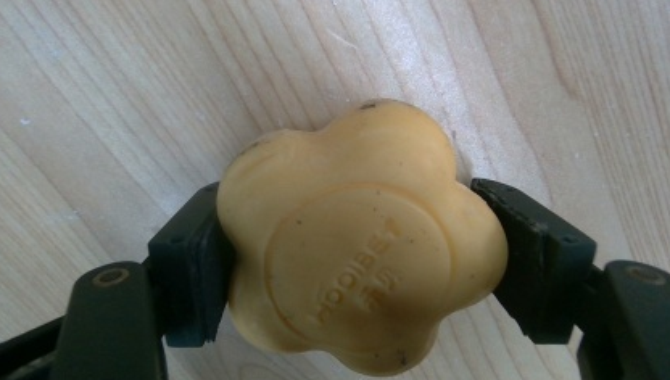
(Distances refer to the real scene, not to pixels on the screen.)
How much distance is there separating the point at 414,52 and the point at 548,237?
53 millimetres

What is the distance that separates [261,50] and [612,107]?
9.4 cm

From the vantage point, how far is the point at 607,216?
3.99 inches

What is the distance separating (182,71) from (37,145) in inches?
1.80

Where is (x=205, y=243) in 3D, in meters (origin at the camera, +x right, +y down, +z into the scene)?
(-0.023, 0.010, 0.063)

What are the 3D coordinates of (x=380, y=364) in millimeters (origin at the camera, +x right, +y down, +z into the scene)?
(9, 33, 65)

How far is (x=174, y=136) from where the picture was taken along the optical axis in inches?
3.71

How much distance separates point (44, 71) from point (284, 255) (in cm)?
8.3

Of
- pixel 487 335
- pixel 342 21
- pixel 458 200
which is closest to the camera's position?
pixel 458 200

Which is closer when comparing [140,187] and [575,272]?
[575,272]

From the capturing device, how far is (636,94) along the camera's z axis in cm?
9.2

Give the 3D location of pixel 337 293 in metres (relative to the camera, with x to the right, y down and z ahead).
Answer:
(0.000, 0.018, 0.061)

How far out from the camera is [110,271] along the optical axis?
0.062m

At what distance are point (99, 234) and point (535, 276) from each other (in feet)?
0.373

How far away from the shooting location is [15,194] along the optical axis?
98mm

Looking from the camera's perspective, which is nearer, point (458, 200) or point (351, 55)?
point (458, 200)

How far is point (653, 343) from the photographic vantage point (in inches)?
1.88

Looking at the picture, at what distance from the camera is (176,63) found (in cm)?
8.9

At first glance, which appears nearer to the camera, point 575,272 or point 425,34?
point 575,272

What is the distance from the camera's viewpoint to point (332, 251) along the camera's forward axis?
0.059 meters

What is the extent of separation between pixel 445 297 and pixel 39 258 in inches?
4.58

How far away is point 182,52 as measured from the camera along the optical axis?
0.289 ft

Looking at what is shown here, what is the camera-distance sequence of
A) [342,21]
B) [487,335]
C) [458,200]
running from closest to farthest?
[458,200] < [342,21] < [487,335]
